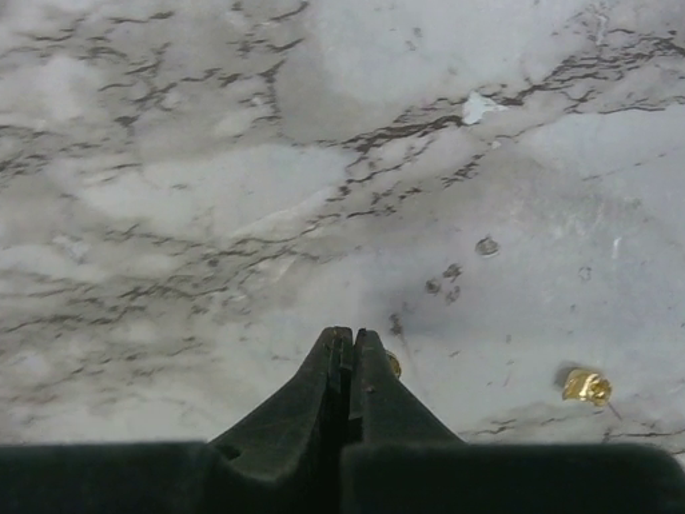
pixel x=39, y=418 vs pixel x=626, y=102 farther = pixel x=39, y=418
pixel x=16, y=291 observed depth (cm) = 18.2
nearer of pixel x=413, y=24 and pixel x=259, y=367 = pixel x=413, y=24
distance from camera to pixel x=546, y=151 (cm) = 14.7
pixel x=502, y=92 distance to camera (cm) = 14.4
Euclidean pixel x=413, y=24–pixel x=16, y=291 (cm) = 14.1
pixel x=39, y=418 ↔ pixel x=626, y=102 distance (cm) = 20.5
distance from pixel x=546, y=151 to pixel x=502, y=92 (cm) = 1.9
